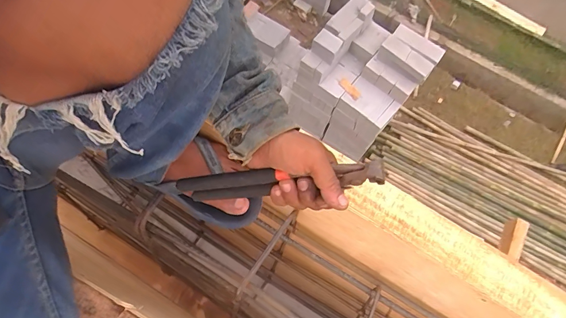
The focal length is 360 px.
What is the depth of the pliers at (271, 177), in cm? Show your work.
Opposite edges: (177, 192), (385, 170)
True size parallel to the image plane ~ 21.5 cm
Size in pixels = sqrt((385 - 177)**2 + (192 - 170)**2) = 209 px
Distance from the camera = focal length * true size / size in pixels = 360 * 21.5 / 209 = 37.0 cm
